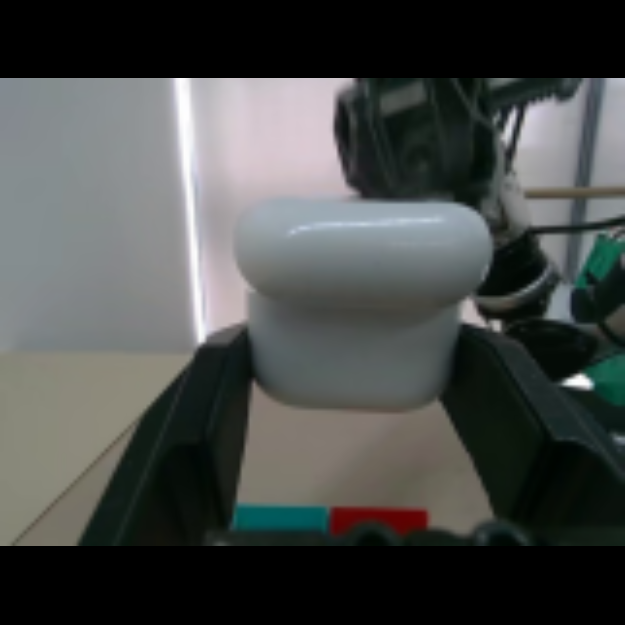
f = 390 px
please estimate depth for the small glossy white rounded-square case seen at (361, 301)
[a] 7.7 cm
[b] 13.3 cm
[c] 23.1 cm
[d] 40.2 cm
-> [a]
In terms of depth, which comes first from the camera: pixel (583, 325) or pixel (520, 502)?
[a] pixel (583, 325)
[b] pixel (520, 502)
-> [b]
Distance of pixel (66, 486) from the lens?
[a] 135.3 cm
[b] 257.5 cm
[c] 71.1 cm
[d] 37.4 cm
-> [d]
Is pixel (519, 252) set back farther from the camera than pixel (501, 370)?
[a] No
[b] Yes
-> [b]
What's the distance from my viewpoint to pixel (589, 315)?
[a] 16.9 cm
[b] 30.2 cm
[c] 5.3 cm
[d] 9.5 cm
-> [b]
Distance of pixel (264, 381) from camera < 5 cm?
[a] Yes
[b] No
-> [b]
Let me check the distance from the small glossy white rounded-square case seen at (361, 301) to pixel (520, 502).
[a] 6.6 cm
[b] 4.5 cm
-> [b]
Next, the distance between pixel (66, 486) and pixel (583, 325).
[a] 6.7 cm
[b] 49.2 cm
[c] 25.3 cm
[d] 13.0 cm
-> [b]
